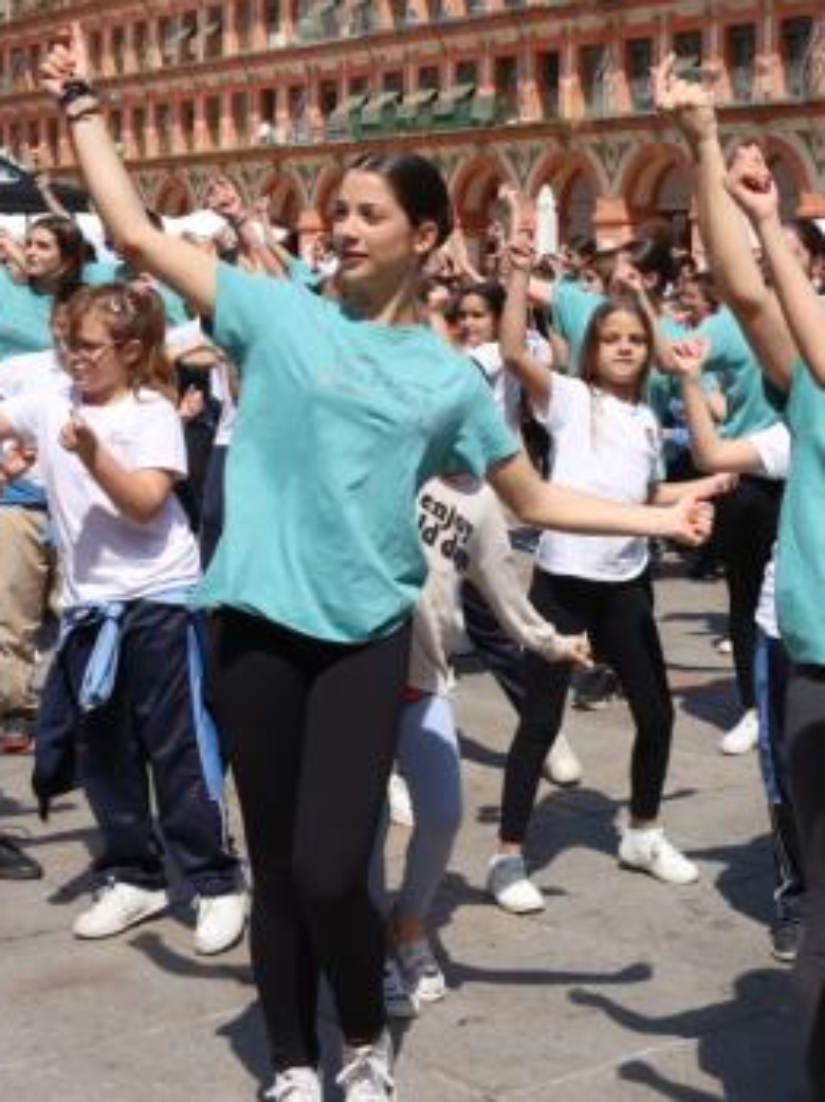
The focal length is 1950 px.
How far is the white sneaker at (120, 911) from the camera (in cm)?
530.5
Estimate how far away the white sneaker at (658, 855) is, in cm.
592.4
